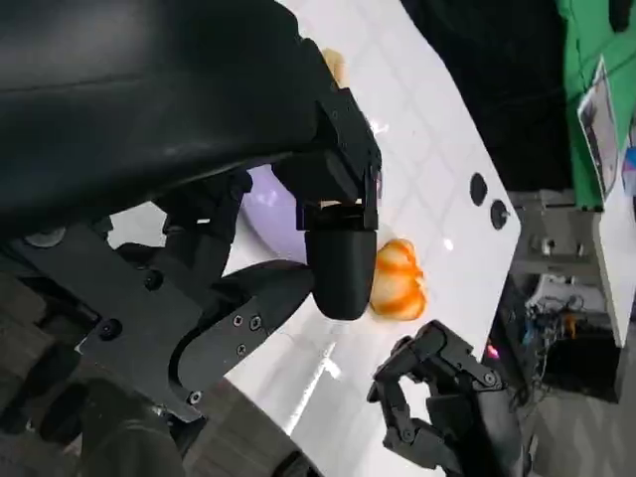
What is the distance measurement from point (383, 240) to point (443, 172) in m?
0.184

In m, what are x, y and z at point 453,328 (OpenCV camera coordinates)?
(0.205, 0.139, 0.614)

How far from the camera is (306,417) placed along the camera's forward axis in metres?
0.413

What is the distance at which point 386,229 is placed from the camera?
1.662ft

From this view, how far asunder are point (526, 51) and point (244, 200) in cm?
73.1

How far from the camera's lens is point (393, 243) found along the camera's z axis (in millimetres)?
494

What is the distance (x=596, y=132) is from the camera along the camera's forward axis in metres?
0.867

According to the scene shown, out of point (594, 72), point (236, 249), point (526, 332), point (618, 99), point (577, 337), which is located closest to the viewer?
point (236, 249)

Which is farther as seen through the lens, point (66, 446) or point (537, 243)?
point (537, 243)

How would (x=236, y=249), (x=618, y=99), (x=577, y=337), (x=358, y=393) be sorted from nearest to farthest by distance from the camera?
(x=236, y=249), (x=358, y=393), (x=618, y=99), (x=577, y=337)

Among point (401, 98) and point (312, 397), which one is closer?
point (312, 397)

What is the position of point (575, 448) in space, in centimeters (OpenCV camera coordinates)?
(169.6, 140.8, 259.8)

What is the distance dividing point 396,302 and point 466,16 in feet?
2.187

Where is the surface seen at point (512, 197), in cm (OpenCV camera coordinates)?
(49.3, -11.2, 101.7)

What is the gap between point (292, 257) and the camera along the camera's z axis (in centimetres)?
39.2

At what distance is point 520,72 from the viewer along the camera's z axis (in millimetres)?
812

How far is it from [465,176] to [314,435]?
46.0cm

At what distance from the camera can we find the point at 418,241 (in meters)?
0.555

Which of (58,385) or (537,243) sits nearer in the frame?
(58,385)

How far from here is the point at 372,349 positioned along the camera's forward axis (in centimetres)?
48.4

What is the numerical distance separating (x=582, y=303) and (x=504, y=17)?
1900 mm

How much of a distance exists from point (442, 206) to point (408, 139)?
12.2 cm

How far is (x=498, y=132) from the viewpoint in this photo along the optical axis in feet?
3.042
